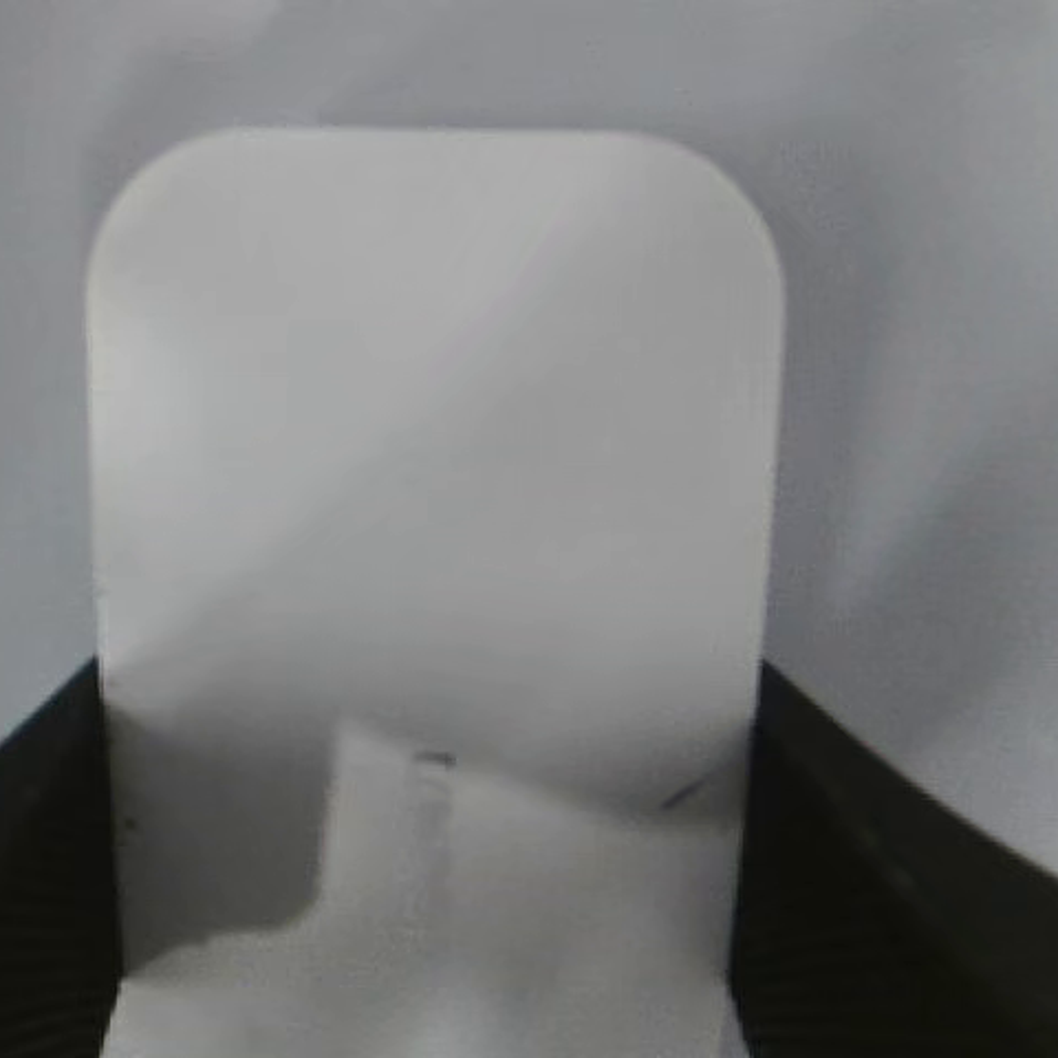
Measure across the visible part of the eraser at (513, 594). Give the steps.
Physical size: about 5.9 cm
Opposite edges: (98, 594), (765, 594)
Size in the image = 765 - 98 = 667 px
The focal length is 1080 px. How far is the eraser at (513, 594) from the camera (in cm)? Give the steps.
Depth = focal length * physical size / size in the image = 1080 * 5.9 / 667 = 9.6 cm
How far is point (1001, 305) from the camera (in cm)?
11.8
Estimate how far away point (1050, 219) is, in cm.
11.5
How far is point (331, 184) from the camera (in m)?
0.09
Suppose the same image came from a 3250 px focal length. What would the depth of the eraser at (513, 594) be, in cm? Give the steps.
Depth = focal length * physical size / size in the image = 3250 * 5.9 / 667 = 28.7 cm
